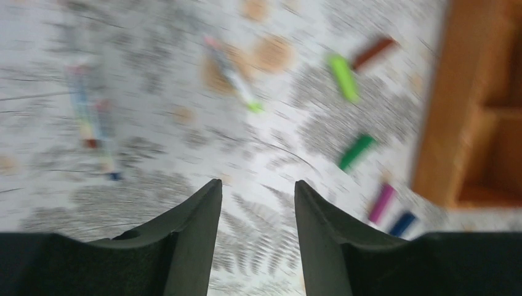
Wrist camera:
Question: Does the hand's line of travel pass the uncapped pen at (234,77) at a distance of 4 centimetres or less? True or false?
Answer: True

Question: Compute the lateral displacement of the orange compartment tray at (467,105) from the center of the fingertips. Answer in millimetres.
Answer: 172 millimetres to the right, approximately.

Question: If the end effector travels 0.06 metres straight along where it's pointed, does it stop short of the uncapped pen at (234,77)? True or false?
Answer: True

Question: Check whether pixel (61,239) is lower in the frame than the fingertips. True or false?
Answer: True.

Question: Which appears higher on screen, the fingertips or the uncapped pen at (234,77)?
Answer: The uncapped pen at (234,77) is higher in the shot.

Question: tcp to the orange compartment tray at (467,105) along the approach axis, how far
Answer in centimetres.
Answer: 8.8 centimetres from the fingertips.

